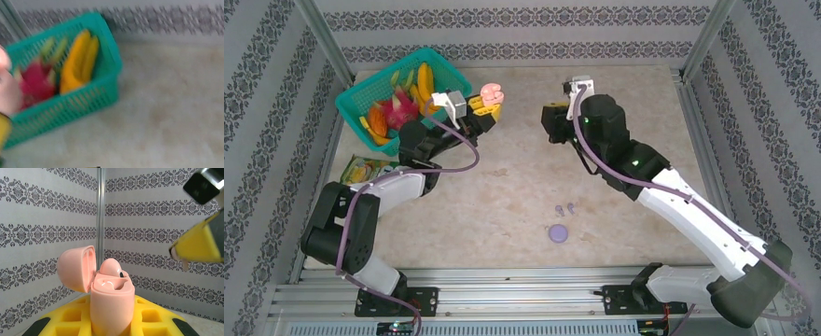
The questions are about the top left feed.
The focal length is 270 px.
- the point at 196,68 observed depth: 58 centimetres
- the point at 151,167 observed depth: 46 centimetres
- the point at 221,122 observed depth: 47 centimetres
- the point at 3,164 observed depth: 57 centimetres
